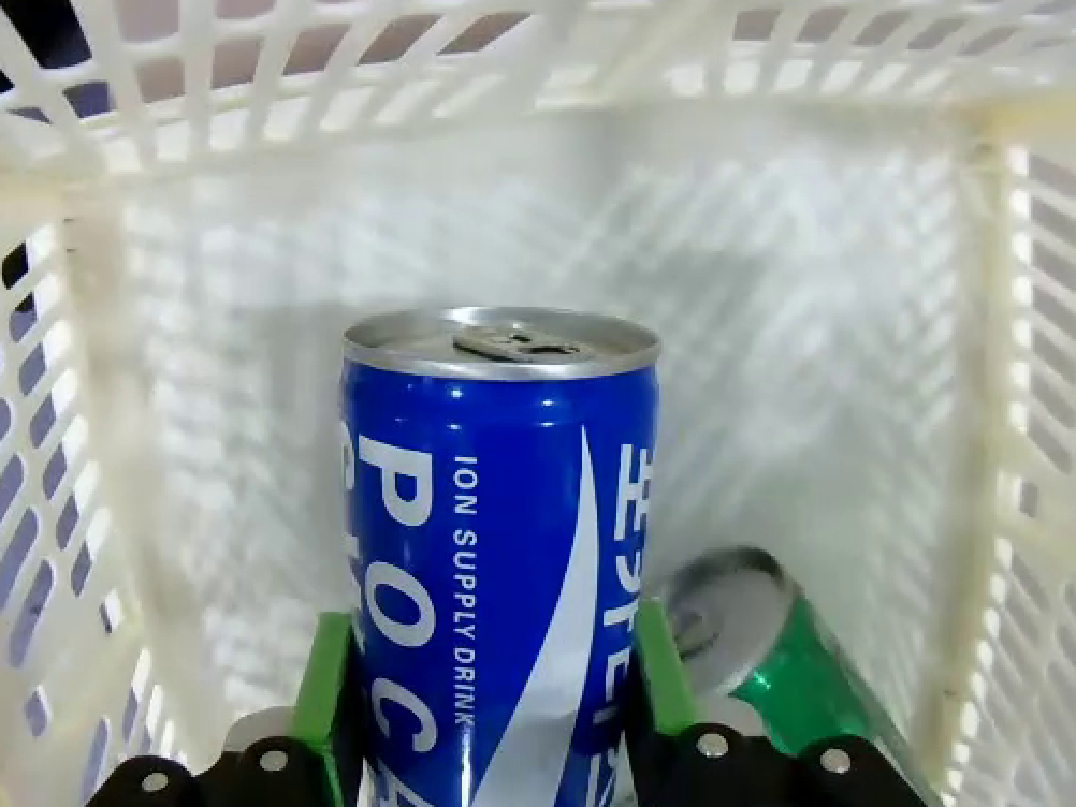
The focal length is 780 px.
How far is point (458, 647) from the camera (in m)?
0.11
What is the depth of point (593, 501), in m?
0.11
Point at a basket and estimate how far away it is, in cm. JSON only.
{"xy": [851, 149], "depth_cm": 17.2}
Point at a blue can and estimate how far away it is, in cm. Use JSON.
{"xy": [499, 426], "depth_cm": 10.4}
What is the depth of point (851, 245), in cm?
17.9
